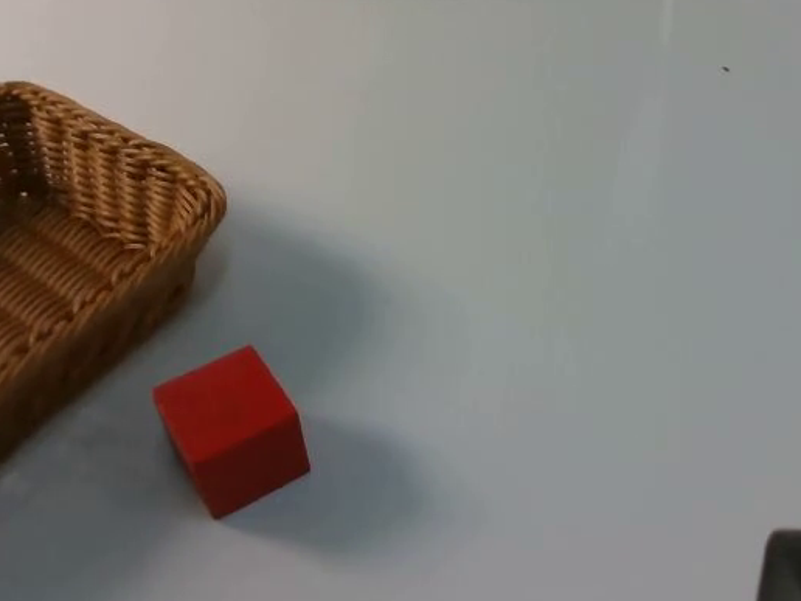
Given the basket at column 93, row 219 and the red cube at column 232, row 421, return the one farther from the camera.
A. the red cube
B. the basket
B
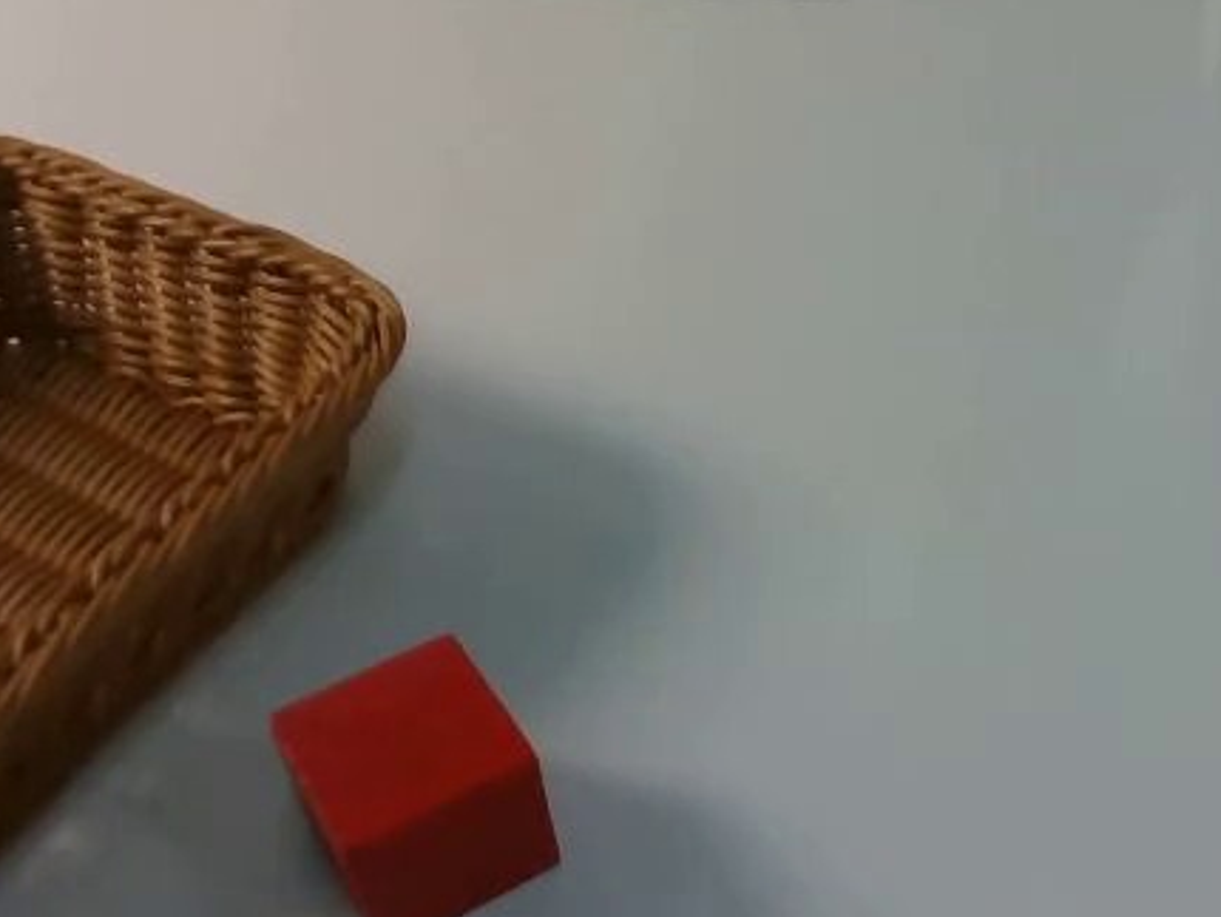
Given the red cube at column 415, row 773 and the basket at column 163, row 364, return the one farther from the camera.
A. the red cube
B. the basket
B
